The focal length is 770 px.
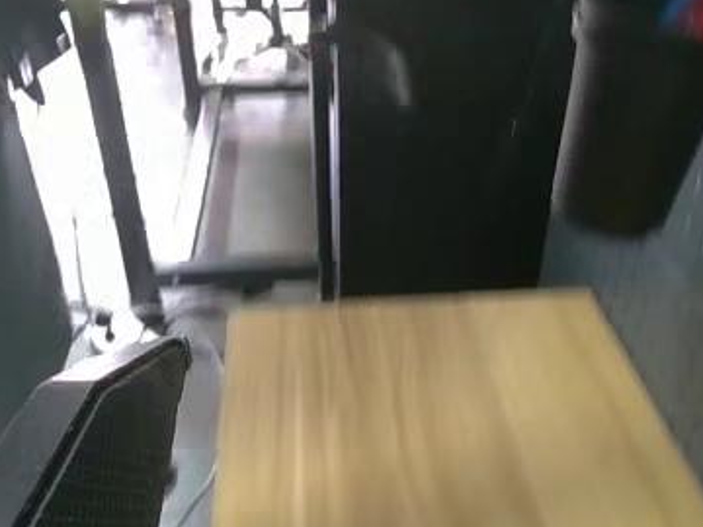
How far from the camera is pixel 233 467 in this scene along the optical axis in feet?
1.495

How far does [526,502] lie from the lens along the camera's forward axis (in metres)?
0.426

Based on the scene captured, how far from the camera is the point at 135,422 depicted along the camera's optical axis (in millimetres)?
86

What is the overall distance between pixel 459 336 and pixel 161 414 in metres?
0.480

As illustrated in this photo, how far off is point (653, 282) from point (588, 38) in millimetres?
210

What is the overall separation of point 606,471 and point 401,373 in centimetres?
14.9

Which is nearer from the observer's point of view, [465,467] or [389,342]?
[465,467]

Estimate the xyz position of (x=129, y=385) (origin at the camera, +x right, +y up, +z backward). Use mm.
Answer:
(-24, -13, -85)

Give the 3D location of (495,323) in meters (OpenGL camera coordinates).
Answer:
(0.109, -0.045, -0.576)

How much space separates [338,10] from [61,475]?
2.447ft

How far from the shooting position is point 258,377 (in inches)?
20.59

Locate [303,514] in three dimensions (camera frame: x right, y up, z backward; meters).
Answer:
(-0.026, -0.139, -0.422)

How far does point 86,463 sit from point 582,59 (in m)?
0.340

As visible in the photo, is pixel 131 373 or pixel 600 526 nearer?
pixel 131 373

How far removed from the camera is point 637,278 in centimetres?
52.4

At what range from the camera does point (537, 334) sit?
0.564m

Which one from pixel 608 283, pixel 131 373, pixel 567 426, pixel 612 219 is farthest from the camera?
pixel 608 283

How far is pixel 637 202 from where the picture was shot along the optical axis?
0.387 metres

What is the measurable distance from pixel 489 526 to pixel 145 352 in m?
0.360

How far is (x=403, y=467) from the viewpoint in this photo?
0.451 m

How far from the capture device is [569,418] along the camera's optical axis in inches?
19.20

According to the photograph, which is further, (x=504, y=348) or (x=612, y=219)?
(x=504, y=348)

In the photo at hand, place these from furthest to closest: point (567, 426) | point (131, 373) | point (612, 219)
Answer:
point (567, 426) > point (612, 219) > point (131, 373)
